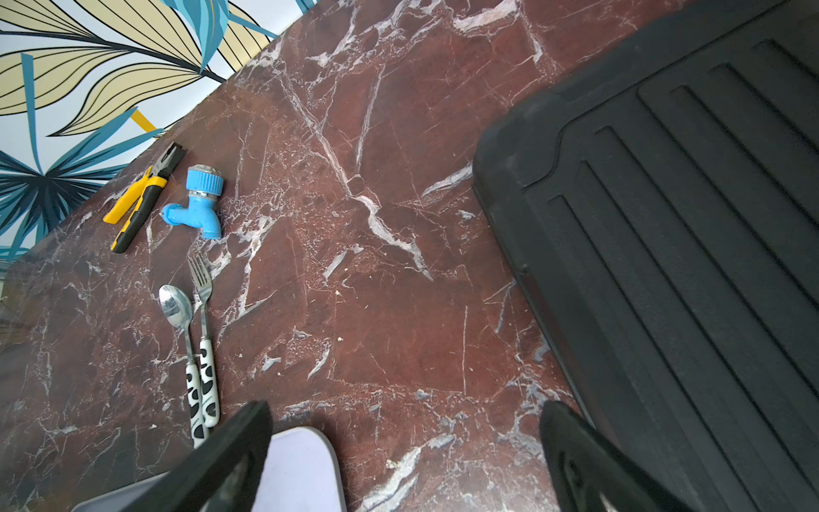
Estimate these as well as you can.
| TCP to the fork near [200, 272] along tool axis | 240 mm |
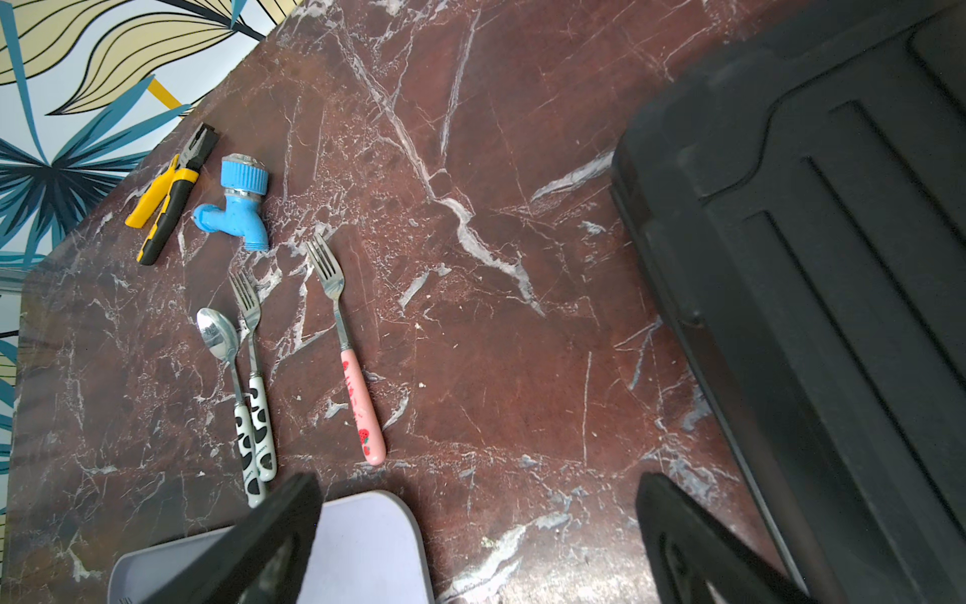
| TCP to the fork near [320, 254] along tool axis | 221 mm |
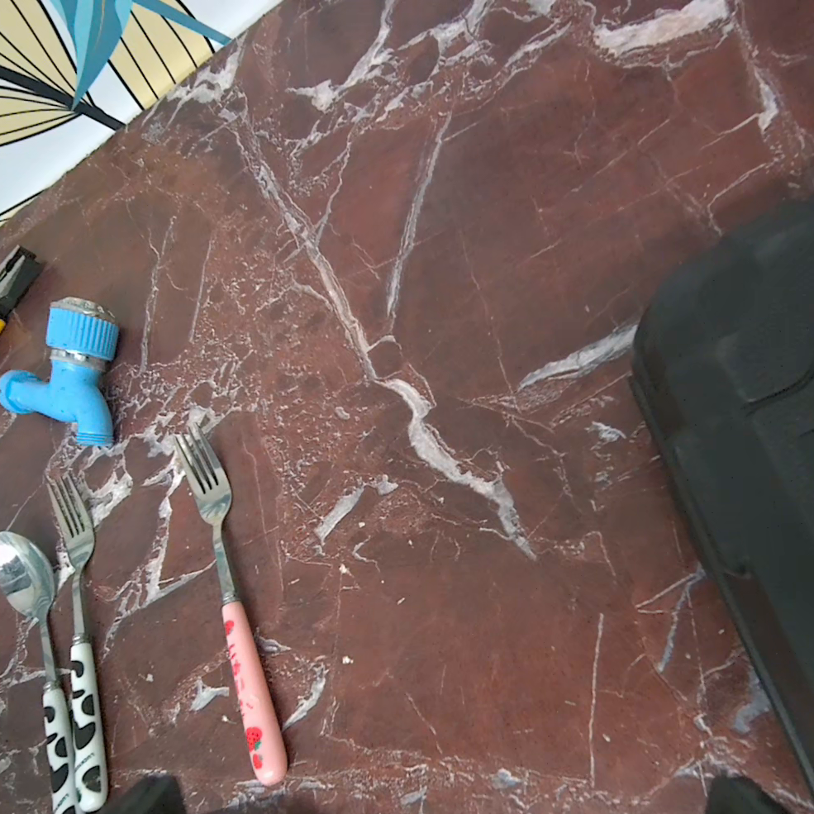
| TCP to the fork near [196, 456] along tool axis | 229 mm |
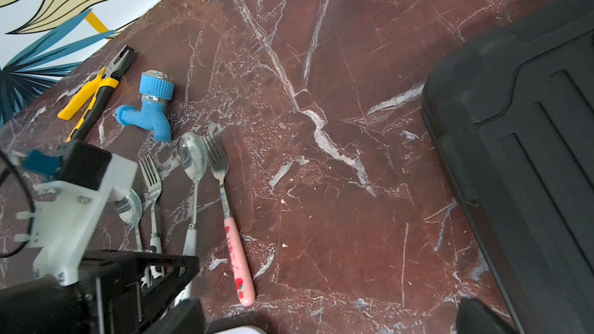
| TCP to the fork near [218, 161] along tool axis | 215 mm |
